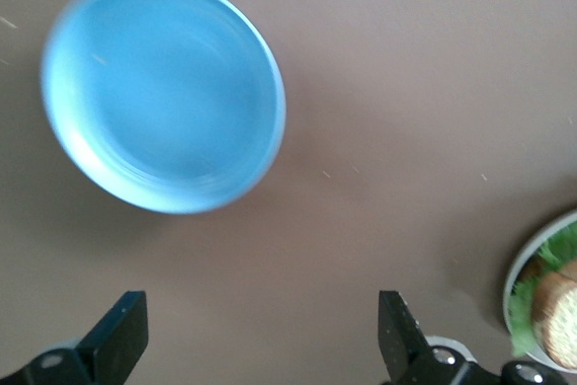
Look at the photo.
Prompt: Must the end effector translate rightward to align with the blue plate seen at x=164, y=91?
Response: no

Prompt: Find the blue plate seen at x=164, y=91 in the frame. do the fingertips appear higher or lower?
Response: lower

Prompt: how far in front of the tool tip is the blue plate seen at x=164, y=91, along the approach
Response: ~18.7 centimeters

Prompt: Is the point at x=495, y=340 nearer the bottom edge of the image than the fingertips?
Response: yes

